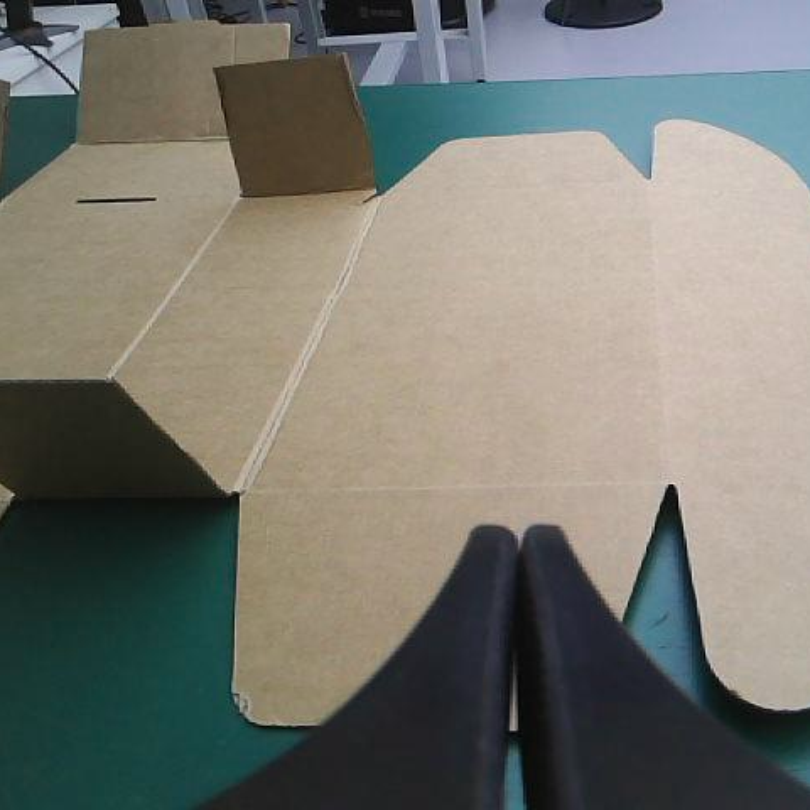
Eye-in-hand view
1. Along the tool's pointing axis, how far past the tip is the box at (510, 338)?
~30.8cm
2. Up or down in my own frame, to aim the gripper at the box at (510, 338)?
down
